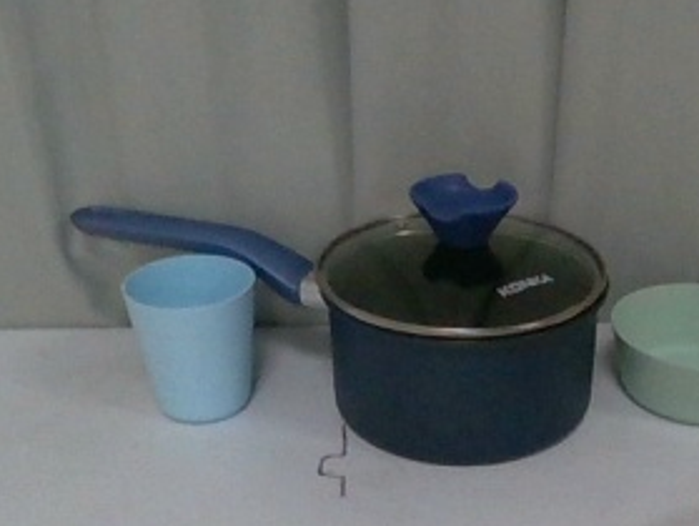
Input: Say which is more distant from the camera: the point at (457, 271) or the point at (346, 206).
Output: The point at (346, 206).
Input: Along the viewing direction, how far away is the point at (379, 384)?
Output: 0.550 metres.
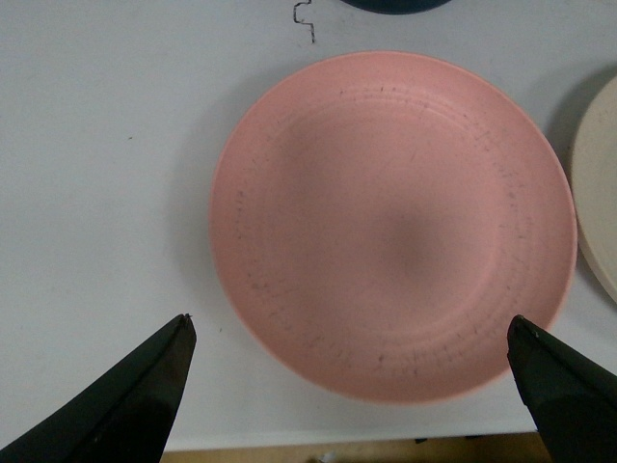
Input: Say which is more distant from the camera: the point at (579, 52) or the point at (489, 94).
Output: The point at (579, 52).
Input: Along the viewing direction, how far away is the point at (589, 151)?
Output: 0.256 metres.
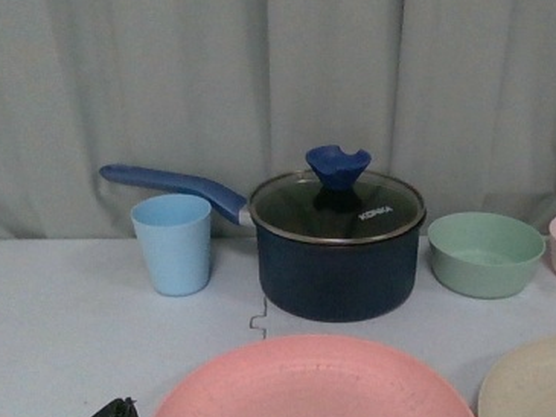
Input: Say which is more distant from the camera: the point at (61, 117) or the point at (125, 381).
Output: The point at (61, 117).
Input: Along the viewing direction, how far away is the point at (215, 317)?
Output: 0.576 metres.
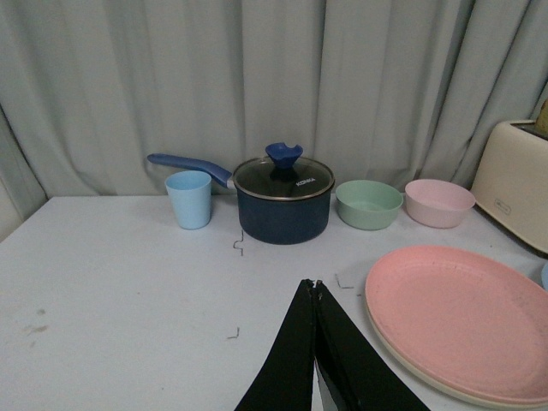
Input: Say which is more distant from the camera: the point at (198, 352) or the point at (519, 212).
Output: The point at (519, 212).
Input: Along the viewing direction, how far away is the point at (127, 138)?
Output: 0.597 metres.
